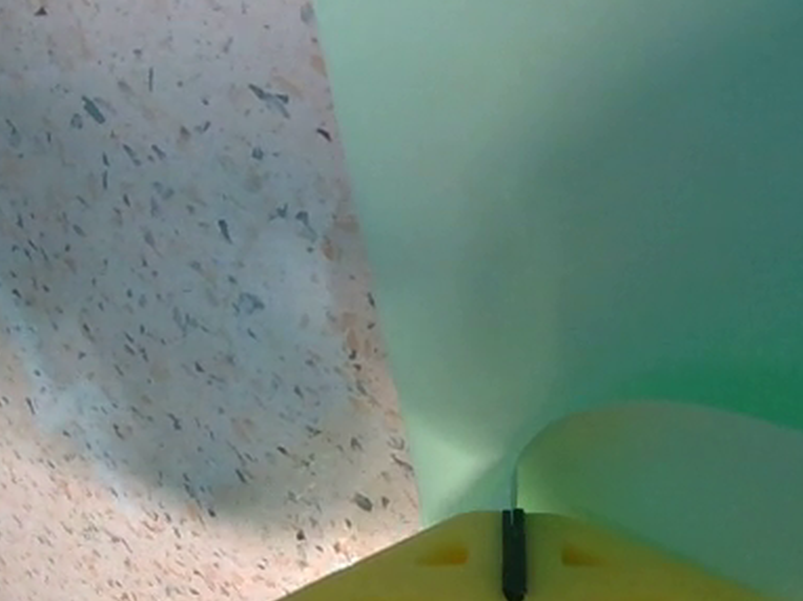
> To get my fingers lined up with the paper near (776, 55), which way and how far do I move sideways?
right: 2.1 cm
> In the hand cam, gripper up or down to aim squarely at the paper near (776, 55)?
up
